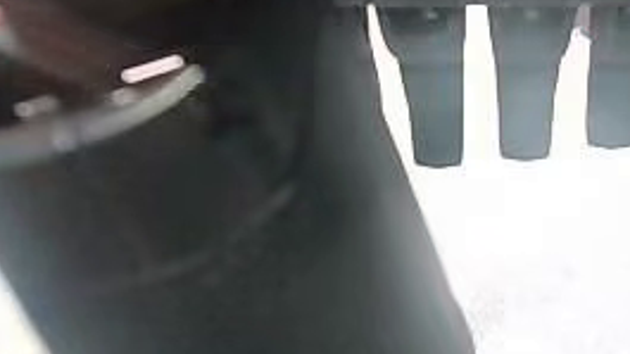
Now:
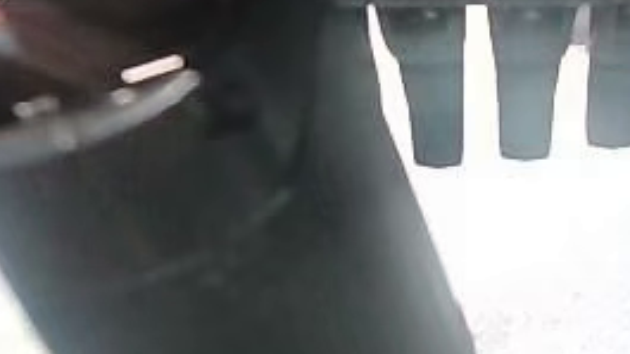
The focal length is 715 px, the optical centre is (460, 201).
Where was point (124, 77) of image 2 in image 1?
on the gripper
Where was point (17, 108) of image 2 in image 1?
on the gripper
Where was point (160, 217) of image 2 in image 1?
on the gripper
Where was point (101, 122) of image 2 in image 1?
on the gripper
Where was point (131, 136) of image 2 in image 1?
on the gripper
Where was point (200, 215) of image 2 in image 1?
on the gripper
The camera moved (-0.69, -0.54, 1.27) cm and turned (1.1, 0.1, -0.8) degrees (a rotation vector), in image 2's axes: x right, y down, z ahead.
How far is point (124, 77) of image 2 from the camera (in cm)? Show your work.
Match in image 1: it moves with the camera, so can't triangulate
Estimated depth ≈ 5.6 cm
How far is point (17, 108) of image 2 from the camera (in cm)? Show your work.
Match in image 1: it moves with the camera, so can't triangulate
Estimated depth ≈ 5.6 cm
